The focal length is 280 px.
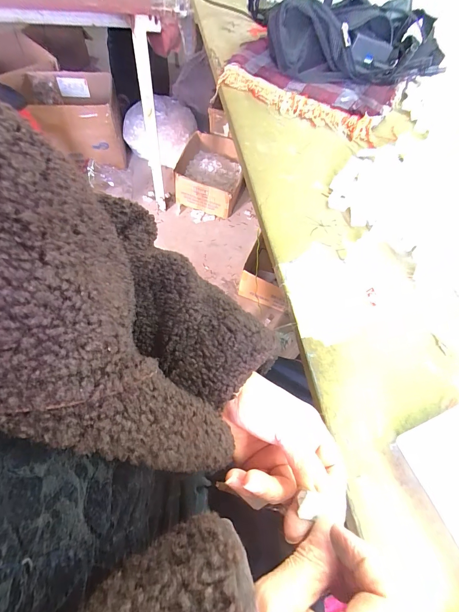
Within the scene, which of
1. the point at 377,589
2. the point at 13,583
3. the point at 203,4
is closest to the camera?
the point at 13,583

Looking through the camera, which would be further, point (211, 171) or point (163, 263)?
point (211, 171)

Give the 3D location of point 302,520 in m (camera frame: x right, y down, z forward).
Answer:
(0.048, 0.141, 0.178)

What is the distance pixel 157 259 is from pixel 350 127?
1.370 ft

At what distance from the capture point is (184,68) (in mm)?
1550

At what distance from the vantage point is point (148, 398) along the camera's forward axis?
0.14 meters

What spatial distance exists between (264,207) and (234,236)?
38.36 inches

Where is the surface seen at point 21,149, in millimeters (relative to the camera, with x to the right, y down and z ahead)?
(-86, -64, 120)

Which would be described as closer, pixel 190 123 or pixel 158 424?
pixel 158 424

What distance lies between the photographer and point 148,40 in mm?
855

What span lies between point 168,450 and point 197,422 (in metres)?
0.03

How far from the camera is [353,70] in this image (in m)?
0.51

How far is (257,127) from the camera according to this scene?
46.8 centimetres

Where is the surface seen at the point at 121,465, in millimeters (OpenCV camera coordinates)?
(-57, 86, 146)

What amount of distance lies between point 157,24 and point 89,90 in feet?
2.36

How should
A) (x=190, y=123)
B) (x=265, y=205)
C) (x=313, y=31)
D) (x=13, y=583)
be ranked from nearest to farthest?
1. (x=13, y=583)
2. (x=265, y=205)
3. (x=313, y=31)
4. (x=190, y=123)

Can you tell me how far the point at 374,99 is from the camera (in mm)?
493

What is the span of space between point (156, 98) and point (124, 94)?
17.7 cm

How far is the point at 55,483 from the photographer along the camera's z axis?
4.66 inches

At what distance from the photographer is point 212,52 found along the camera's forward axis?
558 millimetres

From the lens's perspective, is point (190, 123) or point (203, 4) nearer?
point (203, 4)

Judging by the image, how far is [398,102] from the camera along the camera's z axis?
0.53m
